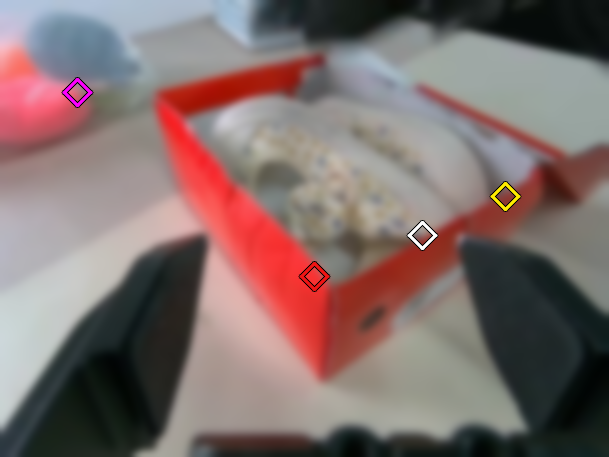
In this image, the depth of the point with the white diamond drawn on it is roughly 18.6 centimetres.
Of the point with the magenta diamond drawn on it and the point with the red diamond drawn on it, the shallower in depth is the point with the red diamond drawn on it.
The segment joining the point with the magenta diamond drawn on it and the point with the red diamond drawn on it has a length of 27.4 centimetres.
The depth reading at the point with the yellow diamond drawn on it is 17.0 centimetres.
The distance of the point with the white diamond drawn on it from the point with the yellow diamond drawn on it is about 4.1 centimetres.
